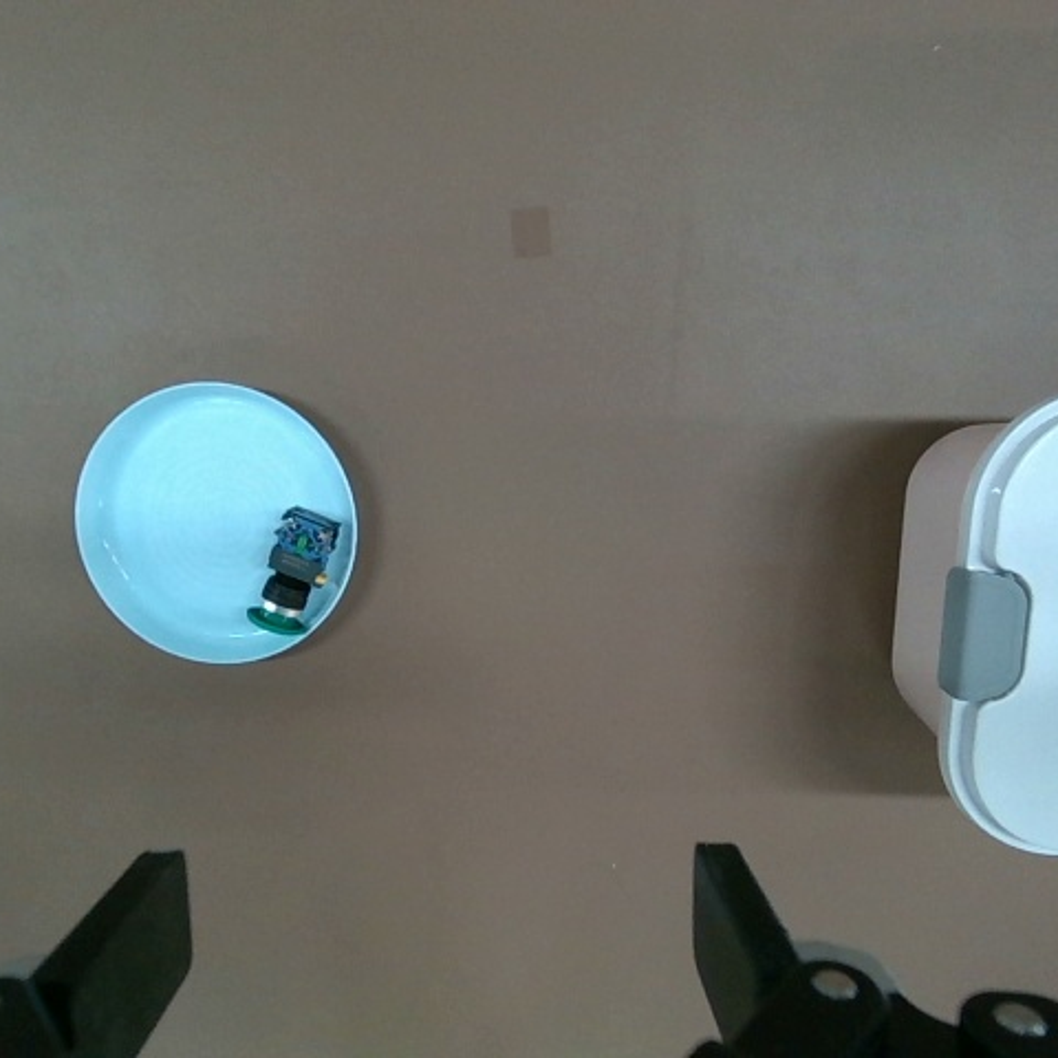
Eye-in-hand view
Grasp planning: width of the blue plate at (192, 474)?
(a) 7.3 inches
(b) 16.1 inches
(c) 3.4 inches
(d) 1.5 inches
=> a
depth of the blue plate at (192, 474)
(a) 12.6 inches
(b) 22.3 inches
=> b
